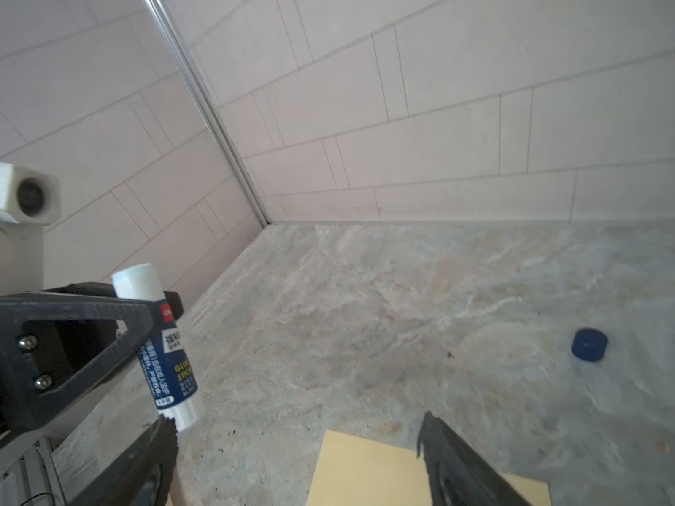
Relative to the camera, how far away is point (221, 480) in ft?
1.114

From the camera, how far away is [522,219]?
0.570 meters

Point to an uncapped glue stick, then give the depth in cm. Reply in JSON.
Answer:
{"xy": [170, 350], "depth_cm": 15.1}

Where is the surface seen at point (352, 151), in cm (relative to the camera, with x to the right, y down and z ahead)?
(2.6, -20.5, 65.1)

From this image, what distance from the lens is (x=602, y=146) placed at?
1.533 feet

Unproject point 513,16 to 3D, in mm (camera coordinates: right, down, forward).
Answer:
(222, -285, 429)

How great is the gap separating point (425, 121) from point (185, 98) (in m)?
0.598

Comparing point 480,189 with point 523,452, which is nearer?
point 523,452

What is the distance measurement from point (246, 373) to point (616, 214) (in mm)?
630

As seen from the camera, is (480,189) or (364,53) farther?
(480,189)

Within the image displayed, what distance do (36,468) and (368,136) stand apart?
0.874 metres

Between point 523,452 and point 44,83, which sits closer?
point 523,452

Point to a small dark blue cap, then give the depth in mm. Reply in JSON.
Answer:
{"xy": [589, 345], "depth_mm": 336}

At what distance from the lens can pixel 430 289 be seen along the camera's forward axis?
48.9 cm

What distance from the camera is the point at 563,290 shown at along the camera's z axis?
0.422 meters

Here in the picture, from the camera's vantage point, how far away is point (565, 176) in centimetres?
50.8

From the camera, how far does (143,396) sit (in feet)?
1.609

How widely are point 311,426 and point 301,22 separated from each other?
0.635 m

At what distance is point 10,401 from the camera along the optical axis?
0.118 m
